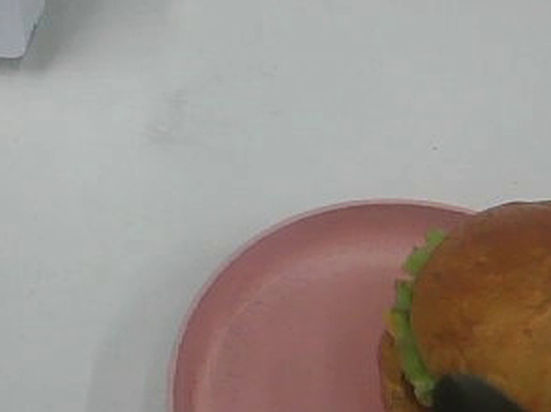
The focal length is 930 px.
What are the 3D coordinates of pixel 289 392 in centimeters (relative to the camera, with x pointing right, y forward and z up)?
(0.6, 39.4, -7.7)

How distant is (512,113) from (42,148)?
10.10 inches

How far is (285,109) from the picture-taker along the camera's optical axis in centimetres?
52.2

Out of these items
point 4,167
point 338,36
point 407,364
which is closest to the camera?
point 407,364

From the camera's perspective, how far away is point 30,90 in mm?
520

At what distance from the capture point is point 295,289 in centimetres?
42.7

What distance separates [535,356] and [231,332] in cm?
14.9

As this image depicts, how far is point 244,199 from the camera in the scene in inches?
18.68

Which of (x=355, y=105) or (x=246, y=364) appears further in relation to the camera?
(x=355, y=105)

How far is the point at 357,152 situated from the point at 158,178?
0.349 feet

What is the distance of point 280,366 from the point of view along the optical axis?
40.1cm

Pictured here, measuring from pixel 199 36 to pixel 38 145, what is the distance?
0.414 ft

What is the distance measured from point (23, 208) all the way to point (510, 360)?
0.261m

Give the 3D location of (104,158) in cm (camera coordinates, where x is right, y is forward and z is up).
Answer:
(-9.0, 48.8, 2.5)

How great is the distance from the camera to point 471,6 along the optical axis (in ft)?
1.942

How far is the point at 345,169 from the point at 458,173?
5.7 cm

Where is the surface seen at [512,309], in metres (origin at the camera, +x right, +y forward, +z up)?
(0.072, 0.301, -0.032)

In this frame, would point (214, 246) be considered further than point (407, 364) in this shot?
Yes

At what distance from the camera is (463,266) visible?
0.317 metres

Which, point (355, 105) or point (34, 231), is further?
point (355, 105)

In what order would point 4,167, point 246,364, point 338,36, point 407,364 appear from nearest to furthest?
point 407,364 → point 246,364 → point 4,167 → point 338,36

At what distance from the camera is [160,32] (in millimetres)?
559

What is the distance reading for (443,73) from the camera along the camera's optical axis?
548mm
